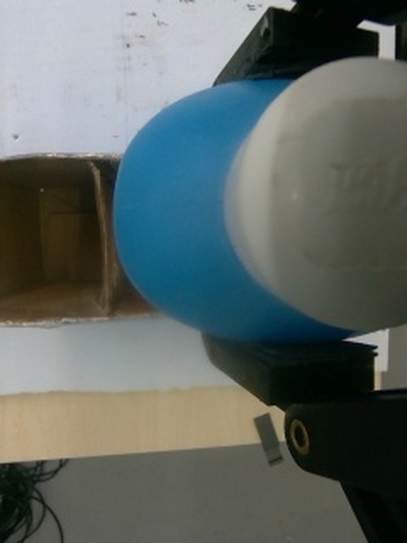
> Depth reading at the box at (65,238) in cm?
38.4
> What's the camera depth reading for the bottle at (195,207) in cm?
7.7
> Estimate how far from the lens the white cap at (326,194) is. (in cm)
5.7
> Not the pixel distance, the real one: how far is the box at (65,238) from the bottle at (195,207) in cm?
34.0
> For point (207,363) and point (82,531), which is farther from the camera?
point (82,531)
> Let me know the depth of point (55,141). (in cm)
37.9
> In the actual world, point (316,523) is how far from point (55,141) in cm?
133.4
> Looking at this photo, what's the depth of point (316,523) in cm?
117.8
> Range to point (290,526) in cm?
116.9
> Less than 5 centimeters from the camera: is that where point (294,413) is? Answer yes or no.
no
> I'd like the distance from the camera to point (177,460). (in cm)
111.0
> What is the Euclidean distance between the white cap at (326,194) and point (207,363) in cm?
38.5
